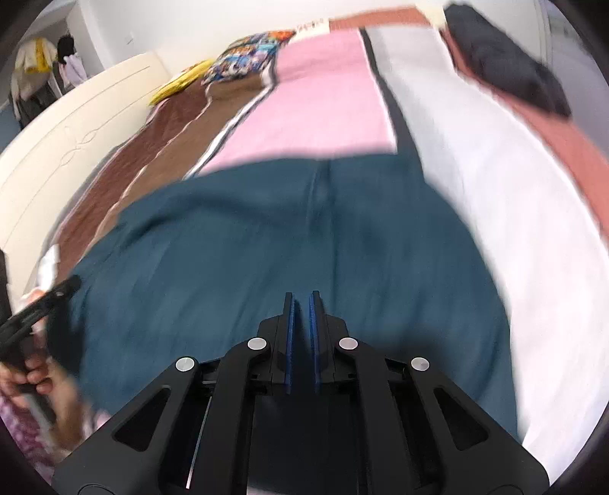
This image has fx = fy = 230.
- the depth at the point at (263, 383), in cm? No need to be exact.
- About 6 cm from the camera.
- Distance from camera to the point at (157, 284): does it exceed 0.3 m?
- no
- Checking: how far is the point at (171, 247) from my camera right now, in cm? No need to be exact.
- 19 cm, roughly.
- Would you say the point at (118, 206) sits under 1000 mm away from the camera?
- yes
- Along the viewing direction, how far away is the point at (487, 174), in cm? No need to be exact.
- About 20 cm from the camera.
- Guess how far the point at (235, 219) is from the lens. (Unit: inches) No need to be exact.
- Close to 7 in.
